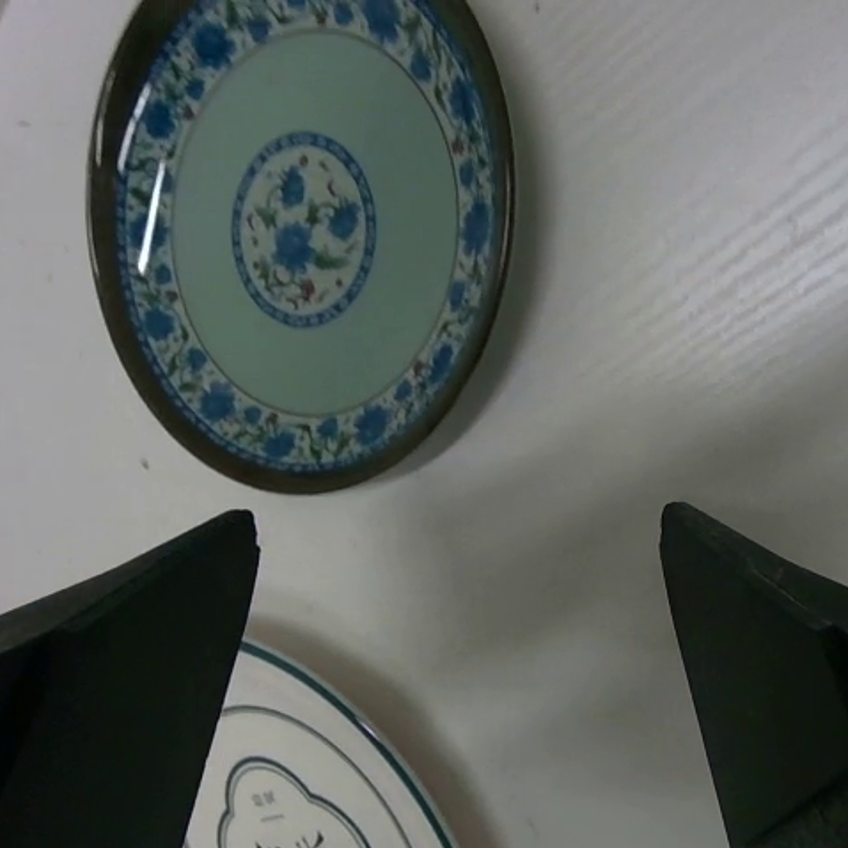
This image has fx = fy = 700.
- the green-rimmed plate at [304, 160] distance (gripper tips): 4 inches
